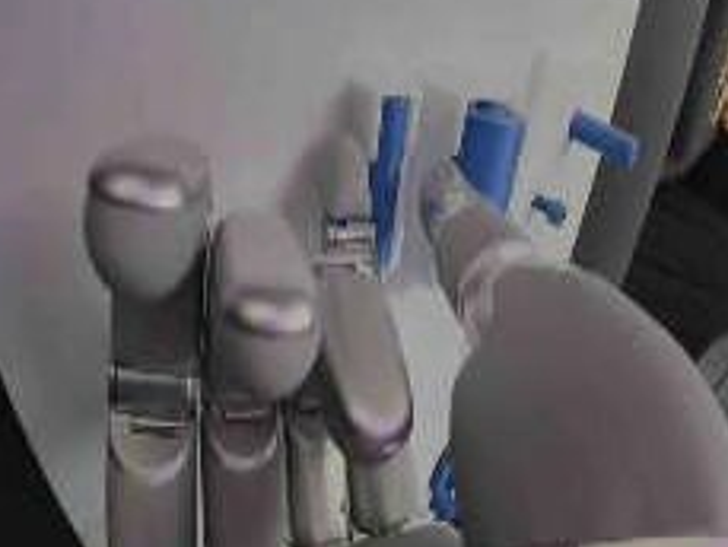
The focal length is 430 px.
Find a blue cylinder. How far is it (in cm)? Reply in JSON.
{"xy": [491, 138], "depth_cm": 14.2}
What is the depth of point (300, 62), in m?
0.11
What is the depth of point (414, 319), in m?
0.21
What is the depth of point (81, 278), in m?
0.09
